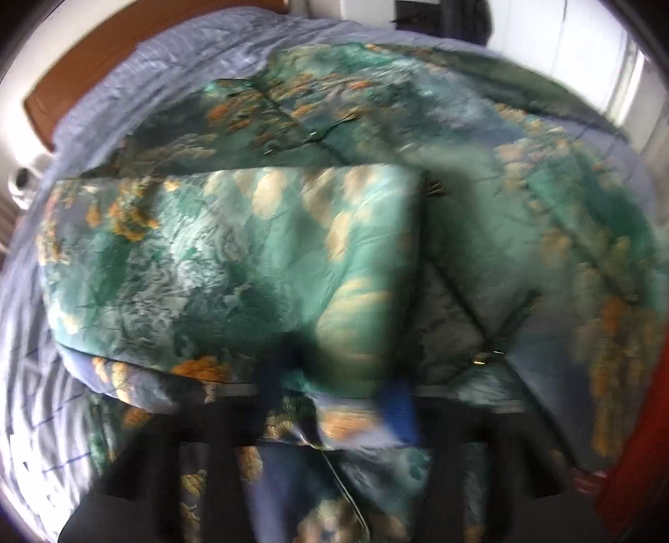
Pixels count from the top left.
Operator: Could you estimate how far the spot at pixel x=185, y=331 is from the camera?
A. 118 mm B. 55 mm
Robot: A
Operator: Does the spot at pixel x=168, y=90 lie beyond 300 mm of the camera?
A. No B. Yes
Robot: B
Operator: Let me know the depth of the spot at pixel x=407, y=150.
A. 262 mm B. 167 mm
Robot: B
